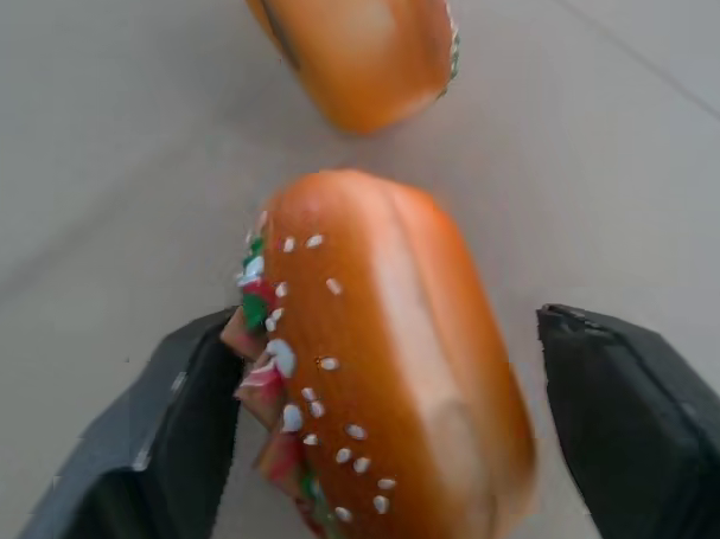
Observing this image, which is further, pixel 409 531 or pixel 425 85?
pixel 425 85

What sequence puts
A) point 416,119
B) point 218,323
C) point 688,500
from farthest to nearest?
point 416,119 → point 218,323 → point 688,500

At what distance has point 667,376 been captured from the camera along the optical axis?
67 millimetres

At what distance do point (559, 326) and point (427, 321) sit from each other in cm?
3.6

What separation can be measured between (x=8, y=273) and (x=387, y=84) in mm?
101

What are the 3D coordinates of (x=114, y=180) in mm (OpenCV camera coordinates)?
(-64, -23, 120)

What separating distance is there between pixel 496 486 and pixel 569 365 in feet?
0.091

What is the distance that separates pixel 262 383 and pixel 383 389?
2.0 centimetres

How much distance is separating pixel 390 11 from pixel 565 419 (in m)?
0.089

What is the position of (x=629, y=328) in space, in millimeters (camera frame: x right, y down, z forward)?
(44, 10, 76)

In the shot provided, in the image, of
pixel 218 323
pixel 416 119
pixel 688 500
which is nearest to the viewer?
pixel 688 500

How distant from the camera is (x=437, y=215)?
0.281ft

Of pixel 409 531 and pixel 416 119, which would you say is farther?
pixel 416 119

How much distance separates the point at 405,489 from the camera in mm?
66

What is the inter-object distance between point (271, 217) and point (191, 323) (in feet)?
0.082

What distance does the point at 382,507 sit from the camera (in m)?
0.067

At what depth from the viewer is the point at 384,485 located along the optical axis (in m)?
0.066

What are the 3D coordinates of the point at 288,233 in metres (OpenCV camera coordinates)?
(-0.012, -0.006, 0.076)

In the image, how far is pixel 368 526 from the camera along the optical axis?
2.69 inches

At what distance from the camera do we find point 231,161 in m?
0.122

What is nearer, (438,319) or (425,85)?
(438,319)

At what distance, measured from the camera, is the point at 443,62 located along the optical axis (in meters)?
0.108

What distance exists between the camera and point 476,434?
7.0cm
